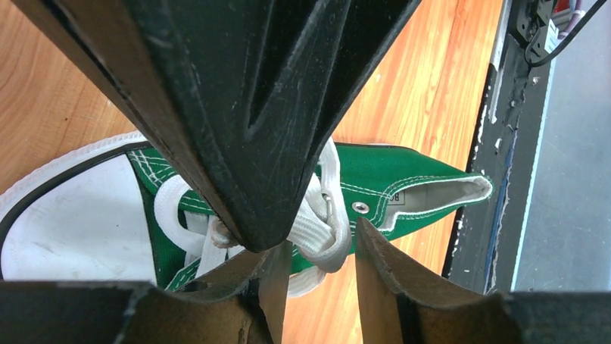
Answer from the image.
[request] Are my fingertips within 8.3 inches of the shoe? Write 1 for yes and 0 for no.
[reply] 1
